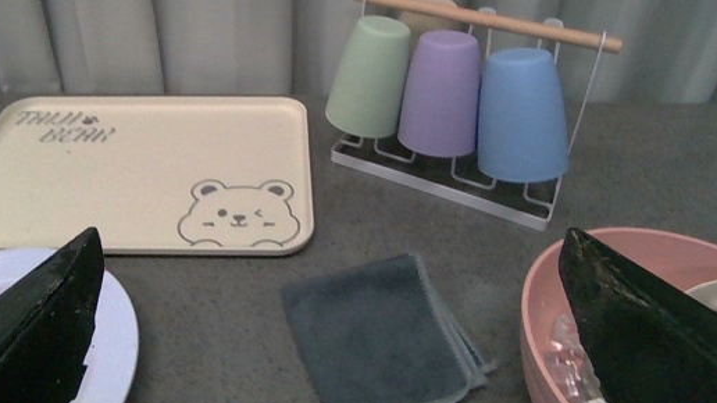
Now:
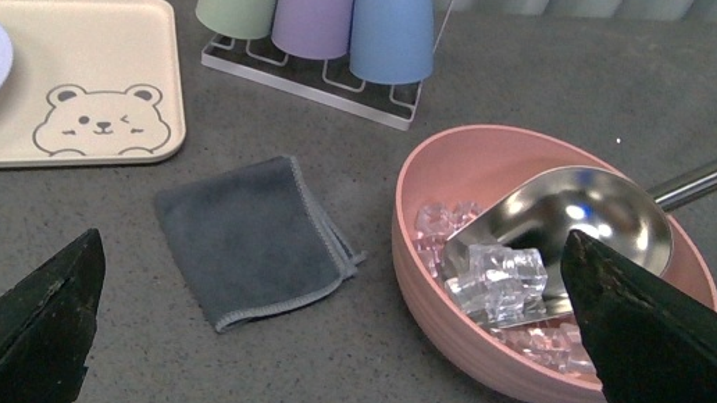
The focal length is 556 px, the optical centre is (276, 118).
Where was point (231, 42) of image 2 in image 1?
[359, 140]
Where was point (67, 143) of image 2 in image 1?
[206, 234]
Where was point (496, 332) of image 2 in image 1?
out of view
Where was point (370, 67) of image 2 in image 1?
[499, 165]
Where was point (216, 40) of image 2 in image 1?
[345, 139]
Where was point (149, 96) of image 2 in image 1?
[281, 192]
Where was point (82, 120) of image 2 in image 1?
[221, 213]
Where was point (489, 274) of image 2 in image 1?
hidden
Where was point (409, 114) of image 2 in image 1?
[546, 213]
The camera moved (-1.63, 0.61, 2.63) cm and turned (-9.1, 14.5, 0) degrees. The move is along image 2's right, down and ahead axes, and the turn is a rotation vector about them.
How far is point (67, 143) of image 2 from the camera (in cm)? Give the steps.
Same point in image 1: (206, 234)
Lens distortion: small
Without the rotation = (206, 234) rotated by (9.1, -14.5, 0) degrees = (58, 148)
Disparity in x = 58 − 67 = -9 px, too small to triangulate
Depth by eye ≈ 47.1 cm
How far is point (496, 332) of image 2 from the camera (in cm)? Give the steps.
Same point in image 1: out of view, so can't triangulate
Depth by eye ≈ 36.4 cm
